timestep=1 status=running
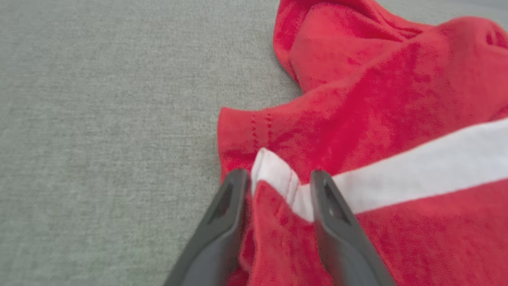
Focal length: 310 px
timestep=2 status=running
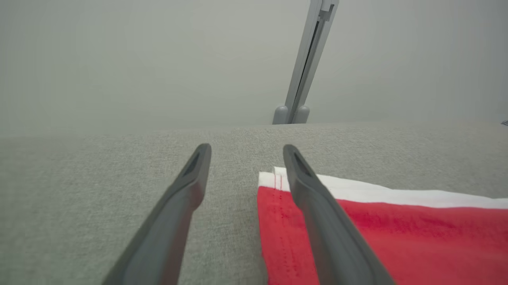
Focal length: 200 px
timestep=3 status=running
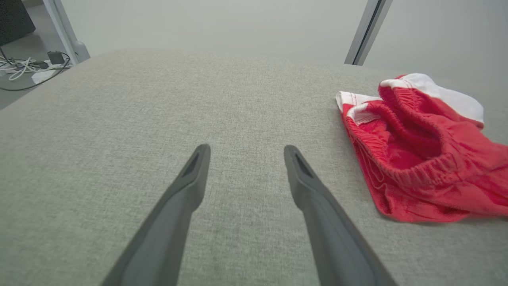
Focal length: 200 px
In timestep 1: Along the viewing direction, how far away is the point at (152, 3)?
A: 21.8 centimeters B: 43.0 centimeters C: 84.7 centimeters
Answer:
A: 21.8 centimeters
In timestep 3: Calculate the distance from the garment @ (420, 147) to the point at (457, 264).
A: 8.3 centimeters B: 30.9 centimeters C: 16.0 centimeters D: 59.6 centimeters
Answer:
A: 8.3 centimeters
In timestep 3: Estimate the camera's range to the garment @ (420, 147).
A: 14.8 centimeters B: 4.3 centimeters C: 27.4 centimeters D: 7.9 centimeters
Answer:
A: 14.8 centimeters
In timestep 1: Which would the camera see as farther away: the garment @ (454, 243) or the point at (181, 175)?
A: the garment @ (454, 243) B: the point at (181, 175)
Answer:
B: the point at (181, 175)
